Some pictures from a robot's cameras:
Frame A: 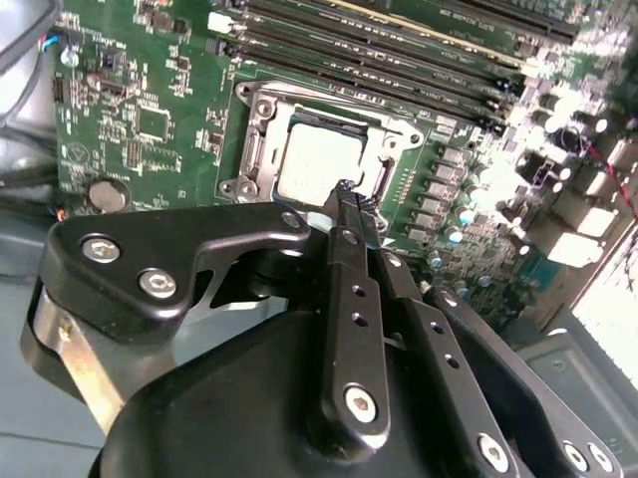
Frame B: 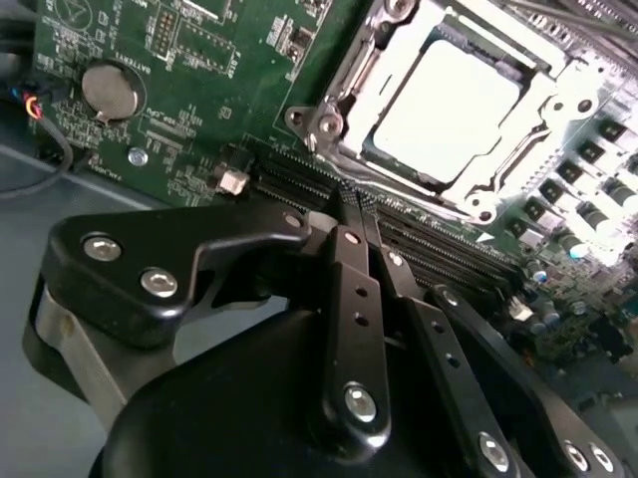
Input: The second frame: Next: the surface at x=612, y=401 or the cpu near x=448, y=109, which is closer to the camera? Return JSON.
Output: {"estimate": "cpu near x=448, y=109"}
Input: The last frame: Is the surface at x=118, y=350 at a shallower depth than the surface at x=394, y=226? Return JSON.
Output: {"estimate": true}
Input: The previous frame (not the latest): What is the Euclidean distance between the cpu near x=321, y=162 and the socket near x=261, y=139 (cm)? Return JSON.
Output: {"estimate_cm": 3.4}
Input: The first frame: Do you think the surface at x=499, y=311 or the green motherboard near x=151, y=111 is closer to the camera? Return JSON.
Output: {"estimate": "green motherboard near x=151, y=111"}
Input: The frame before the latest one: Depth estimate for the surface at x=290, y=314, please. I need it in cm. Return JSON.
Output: {"estimate_cm": 8.6}
